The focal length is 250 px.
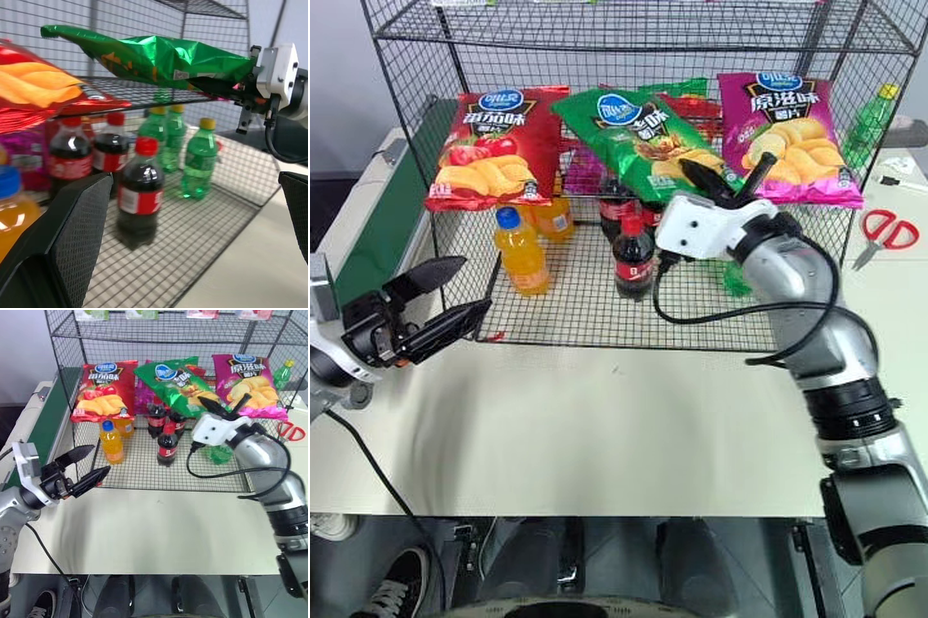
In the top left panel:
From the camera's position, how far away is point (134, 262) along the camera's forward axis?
1.065ft

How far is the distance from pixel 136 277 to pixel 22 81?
247 millimetres

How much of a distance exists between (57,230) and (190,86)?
0.844 ft

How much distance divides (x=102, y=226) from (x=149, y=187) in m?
0.218

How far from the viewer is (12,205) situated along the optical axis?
0.197 metres

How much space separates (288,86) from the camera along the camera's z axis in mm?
261

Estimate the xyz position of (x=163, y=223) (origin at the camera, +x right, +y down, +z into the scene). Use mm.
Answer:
(15, 111, 403)

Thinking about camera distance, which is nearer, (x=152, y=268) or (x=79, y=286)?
(x=79, y=286)

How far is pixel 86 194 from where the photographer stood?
7.7 cm

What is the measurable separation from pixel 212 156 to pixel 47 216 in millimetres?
394

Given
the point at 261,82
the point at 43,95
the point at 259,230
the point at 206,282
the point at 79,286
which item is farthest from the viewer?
the point at 259,230

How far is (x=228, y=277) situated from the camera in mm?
320

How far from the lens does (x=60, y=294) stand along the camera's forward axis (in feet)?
0.205

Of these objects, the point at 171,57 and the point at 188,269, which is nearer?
the point at 171,57

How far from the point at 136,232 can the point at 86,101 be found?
208 mm

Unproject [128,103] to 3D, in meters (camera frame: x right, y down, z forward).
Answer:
(-0.020, -0.040, 0.200)

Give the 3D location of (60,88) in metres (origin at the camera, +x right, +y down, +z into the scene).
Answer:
(-0.063, -0.045, 0.177)

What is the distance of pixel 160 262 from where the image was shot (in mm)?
330

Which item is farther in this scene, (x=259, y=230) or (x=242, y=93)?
(x=259, y=230)

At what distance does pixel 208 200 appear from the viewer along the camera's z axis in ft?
1.582

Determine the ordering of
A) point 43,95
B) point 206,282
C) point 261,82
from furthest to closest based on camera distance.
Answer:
point 206,282 > point 261,82 > point 43,95

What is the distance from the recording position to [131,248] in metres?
0.340
